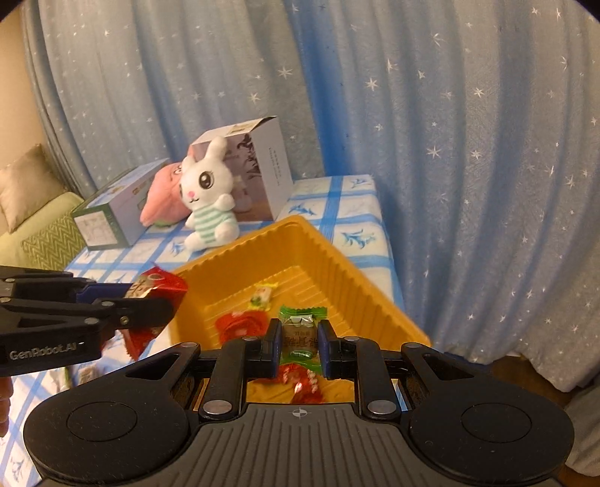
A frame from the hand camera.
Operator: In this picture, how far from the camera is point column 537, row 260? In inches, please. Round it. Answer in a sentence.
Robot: Point column 537, row 260 sits 22 in from the camera.
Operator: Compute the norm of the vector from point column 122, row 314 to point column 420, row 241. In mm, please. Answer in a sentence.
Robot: As the crow flies, point column 122, row 314 to point column 420, row 241 is 703 mm.
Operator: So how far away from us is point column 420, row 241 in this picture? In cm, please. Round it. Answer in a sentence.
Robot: From the lens, point column 420, row 241 is about 69 cm away.
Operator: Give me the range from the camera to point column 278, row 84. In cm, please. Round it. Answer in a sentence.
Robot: The estimated depth of point column 278, row 84 from the camera is 54 cm.
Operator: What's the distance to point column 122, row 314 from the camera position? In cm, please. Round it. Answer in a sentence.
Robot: In camera coordinates, point column 122, row 314 has a depth of 13 cm.
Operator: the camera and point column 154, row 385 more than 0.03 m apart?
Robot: yes
